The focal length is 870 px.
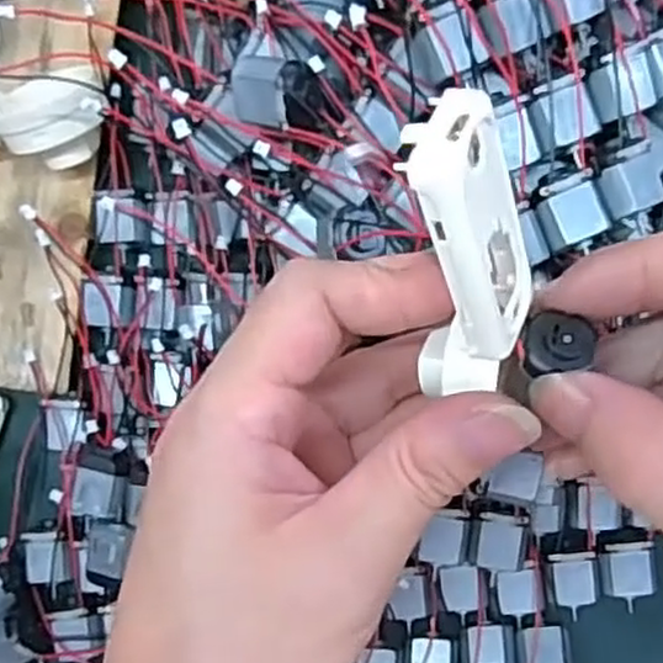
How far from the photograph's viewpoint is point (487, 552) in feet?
0.94

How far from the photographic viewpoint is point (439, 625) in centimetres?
30.9

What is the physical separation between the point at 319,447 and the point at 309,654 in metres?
0.06

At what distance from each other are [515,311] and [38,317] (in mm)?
201

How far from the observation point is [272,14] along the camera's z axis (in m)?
0.27

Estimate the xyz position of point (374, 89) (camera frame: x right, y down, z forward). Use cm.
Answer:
(1.4, -7.3, 27.5)

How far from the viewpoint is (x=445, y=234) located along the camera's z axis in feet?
0.55

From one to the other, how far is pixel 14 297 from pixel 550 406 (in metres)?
0.22

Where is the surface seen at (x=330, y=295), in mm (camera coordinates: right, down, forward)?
(0, -7, 201)

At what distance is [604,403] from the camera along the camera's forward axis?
18.5cm

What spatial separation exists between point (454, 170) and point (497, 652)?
0.649 ft

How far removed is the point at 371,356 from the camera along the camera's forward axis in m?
0.24

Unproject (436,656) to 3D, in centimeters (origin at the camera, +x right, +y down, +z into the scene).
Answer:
(3.8, 11.6, 29.8)

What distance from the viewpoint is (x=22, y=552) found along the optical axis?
1.067 ft

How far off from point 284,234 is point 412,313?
0.278 ft

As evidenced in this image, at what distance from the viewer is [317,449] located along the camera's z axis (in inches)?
9.14

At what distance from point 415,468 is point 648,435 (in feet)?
0.17

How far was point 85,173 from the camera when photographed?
0.34m
